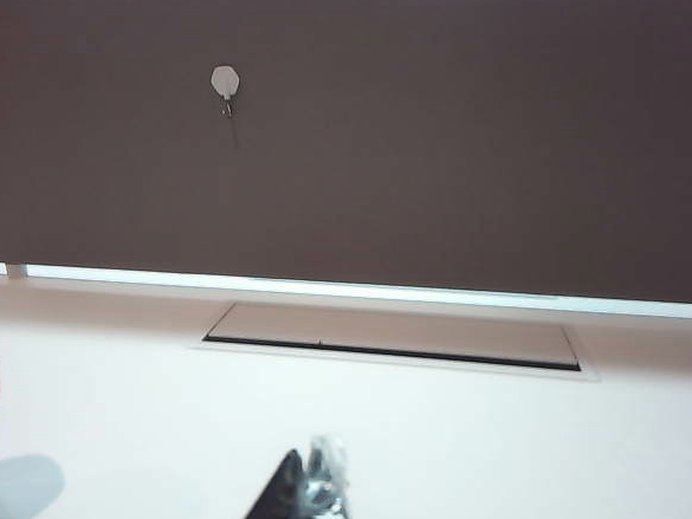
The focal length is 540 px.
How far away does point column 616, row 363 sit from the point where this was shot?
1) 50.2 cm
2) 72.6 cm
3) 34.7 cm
1)
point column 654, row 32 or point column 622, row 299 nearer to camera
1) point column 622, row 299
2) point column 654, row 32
2)
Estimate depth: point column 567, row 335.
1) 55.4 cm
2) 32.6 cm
1)
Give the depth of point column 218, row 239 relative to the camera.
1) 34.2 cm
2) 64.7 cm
2)
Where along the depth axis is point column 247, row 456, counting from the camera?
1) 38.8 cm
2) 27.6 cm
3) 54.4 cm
1)
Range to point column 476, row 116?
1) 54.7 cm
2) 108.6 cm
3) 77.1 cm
1)
